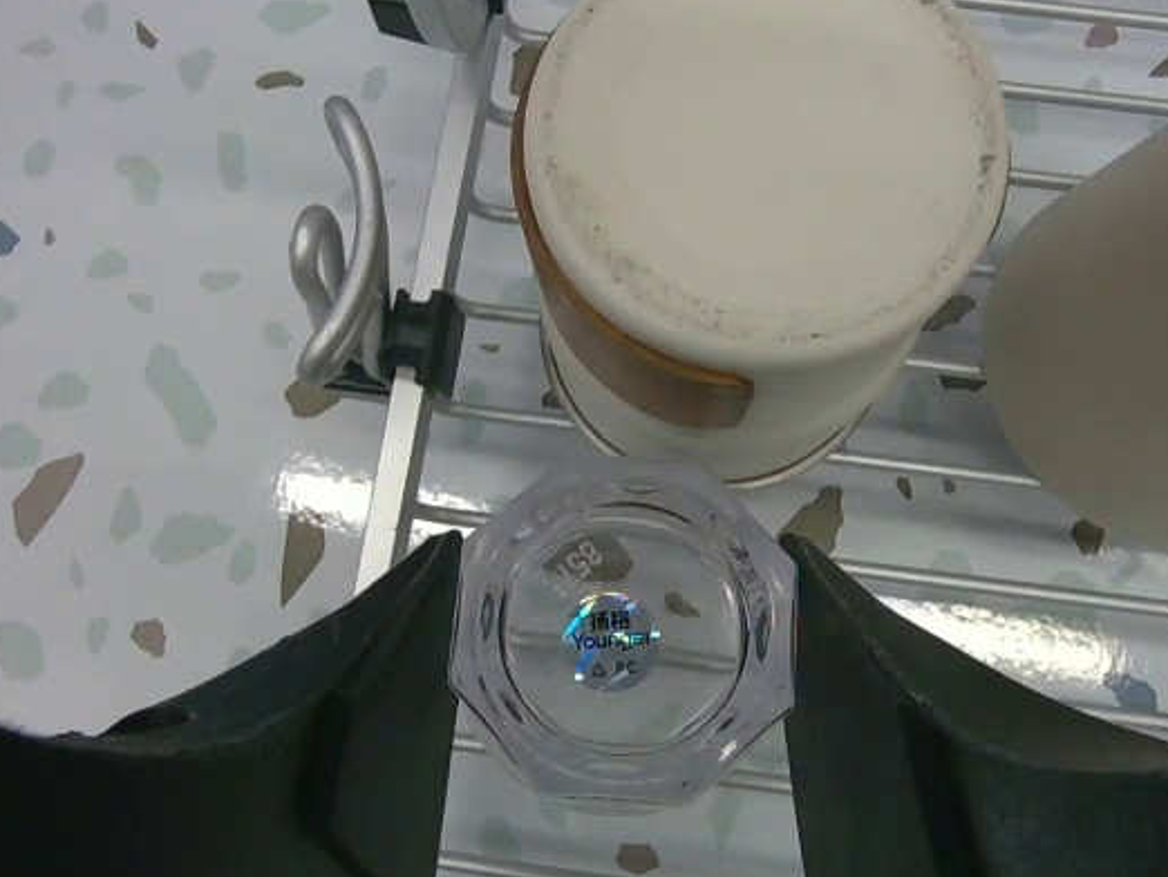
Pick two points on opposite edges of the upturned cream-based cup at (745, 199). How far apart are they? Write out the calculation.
Real span ~ 6.2 cm
Opposite edges: (542, 52), (923, 327)
Apparent span = sqrt((923 - 542)**2 + (327 - 52)**2) = 470 px
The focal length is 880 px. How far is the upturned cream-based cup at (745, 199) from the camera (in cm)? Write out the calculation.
Distance = focal length * real span / apparent span = 880 * 6.2 / 470 = 11.6 cm
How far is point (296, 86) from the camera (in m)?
0.260
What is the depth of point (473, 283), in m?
0.247
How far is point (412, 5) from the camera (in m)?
0.155
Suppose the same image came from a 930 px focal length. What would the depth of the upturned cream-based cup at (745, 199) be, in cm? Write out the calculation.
Distance = focal length * real span / apparent span = 930 * 6.2 / 470 = 12.3 cm
